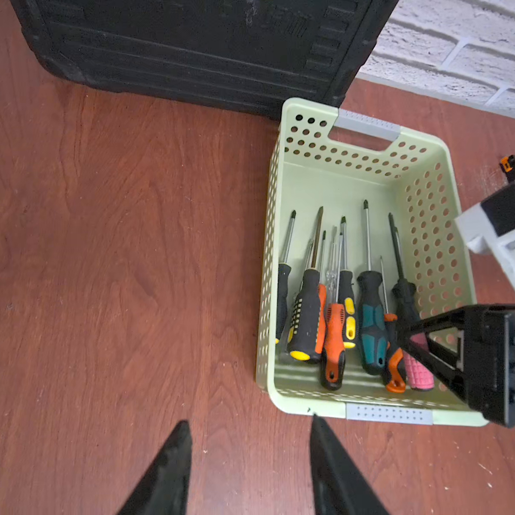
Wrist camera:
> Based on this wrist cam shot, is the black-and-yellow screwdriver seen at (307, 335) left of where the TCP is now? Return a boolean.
False
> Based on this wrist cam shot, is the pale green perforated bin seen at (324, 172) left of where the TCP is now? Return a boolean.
False
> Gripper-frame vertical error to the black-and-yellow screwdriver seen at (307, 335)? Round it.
Down: 4 in.
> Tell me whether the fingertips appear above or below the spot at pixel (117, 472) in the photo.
Above.
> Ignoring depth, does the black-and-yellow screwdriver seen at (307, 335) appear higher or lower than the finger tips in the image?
Higher.
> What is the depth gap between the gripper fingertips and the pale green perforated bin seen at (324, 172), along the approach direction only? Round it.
14 in.
